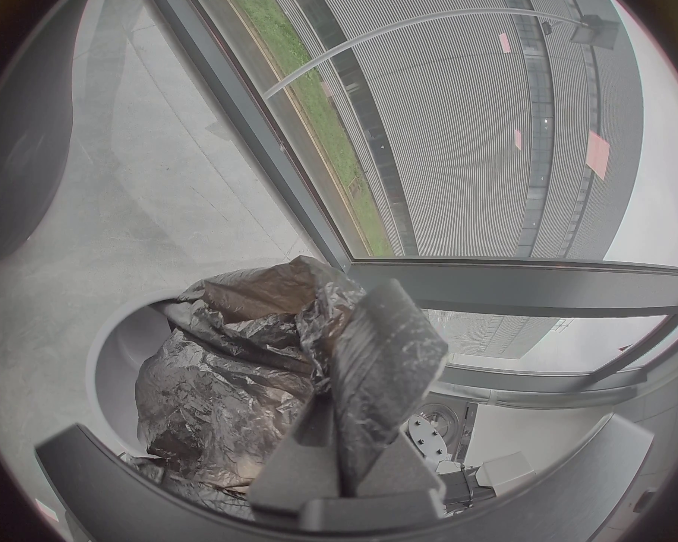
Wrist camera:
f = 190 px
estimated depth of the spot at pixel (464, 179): 38.9cm
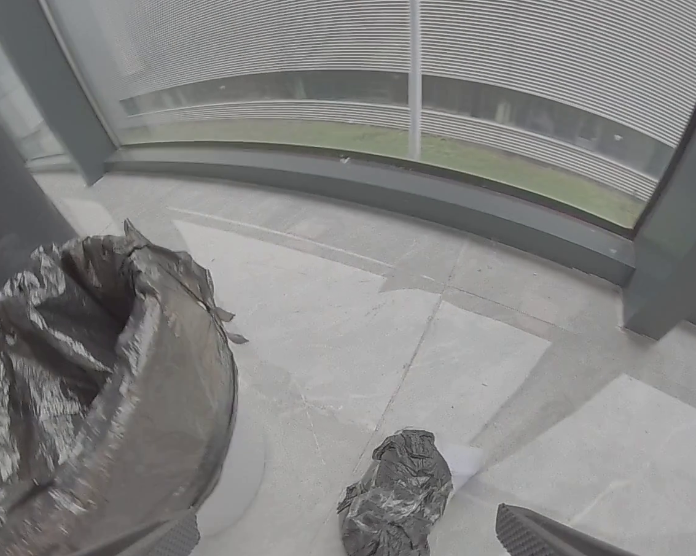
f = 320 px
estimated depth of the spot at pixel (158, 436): 12.5cm
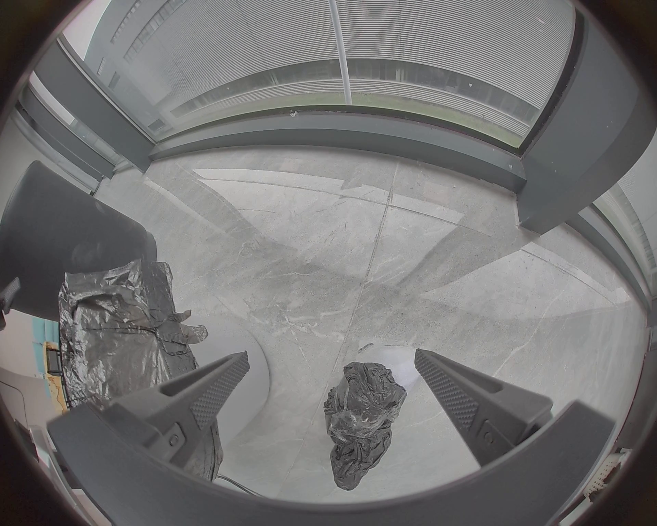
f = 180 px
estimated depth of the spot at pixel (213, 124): 43.5cm
